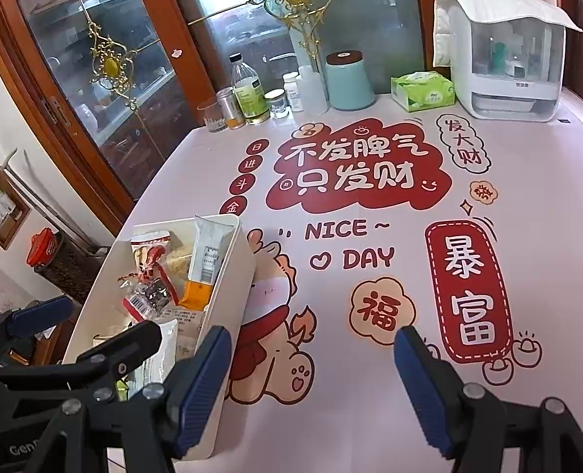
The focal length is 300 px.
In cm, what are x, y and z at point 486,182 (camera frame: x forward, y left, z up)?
(42.5, -32.5, 9.6)

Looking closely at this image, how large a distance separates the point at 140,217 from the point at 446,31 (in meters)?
0.831

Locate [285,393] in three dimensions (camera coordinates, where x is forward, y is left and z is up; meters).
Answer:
(0.309, 0.009, -0.178)

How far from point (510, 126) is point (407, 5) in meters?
0.389

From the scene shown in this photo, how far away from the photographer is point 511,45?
1.305ft

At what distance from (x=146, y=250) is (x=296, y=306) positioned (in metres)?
0.254

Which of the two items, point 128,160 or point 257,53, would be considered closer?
point 257,53

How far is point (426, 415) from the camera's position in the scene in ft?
0.243

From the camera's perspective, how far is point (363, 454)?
9.49 inches

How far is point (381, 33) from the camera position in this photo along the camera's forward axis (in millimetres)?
622

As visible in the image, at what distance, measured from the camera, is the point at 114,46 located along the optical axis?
71.3cm

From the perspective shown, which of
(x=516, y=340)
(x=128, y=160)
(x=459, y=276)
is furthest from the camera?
(x=128, y=160)

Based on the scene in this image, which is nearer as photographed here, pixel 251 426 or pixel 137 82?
pixel 251 426

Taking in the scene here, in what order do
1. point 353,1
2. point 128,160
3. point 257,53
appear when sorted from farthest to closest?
point 128,160, point 257,53, point 353,1

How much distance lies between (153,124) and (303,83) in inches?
23.69

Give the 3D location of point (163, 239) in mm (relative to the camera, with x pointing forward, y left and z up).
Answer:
(445, 200, -3)

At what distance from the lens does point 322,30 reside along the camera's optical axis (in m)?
0.643

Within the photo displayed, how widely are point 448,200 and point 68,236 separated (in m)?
1.627

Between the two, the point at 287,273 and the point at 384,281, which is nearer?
the point at 384,281

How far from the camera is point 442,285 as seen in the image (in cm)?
34.0

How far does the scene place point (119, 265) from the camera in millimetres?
451

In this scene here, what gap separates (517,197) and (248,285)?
443 millimetres

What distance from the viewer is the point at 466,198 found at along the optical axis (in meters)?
0.415
